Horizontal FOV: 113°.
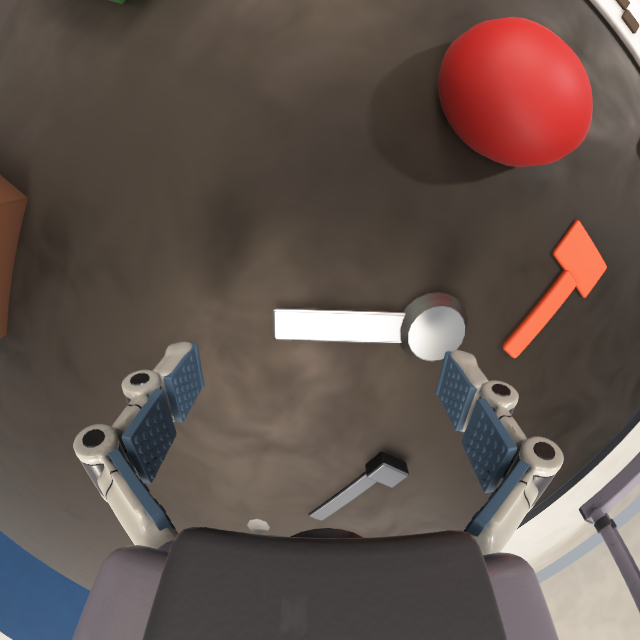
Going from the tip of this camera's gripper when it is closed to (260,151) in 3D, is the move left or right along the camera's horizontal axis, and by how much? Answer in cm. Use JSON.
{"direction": "left", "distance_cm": 3.0}

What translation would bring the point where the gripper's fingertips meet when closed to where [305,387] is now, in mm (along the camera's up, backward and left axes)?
(-21, -63, 10)

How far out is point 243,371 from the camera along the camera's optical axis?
0.197 m

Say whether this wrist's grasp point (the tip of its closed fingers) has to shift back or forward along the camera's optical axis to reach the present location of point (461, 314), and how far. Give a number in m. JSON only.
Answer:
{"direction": "forward", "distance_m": 0.031}

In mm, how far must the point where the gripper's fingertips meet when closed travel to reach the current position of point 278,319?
50

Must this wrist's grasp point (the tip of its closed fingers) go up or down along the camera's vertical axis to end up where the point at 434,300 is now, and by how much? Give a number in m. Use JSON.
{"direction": "up", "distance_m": 0.032}

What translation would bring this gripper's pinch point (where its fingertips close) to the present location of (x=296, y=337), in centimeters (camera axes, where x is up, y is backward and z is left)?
(1.1, -4.3, 1.4)

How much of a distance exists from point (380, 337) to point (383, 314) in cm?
1.4

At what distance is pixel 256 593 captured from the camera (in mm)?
20

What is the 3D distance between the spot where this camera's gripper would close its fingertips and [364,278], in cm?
6.0

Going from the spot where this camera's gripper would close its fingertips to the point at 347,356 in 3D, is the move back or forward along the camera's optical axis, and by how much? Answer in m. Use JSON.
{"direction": "forward", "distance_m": 0.053}

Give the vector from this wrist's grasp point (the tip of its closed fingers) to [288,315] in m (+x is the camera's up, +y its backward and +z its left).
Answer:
(0.024, -0.037, 0.018)

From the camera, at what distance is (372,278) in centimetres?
17.2

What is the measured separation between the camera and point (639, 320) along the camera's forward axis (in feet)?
0.586

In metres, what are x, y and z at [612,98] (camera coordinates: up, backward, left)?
(0.146, -0.115, -0.192)

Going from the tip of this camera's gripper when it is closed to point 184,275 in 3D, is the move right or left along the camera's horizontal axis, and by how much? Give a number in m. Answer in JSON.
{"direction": "left", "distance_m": 0.077}

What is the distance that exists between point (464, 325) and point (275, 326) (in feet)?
0.348

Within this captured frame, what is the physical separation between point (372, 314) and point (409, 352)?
3.3 cm

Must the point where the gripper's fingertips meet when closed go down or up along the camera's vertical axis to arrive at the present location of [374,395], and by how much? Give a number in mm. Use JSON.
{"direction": "down", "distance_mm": 27}

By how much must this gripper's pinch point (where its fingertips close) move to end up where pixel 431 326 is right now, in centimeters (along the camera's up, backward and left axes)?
(1.8, -3.2, -6.0)
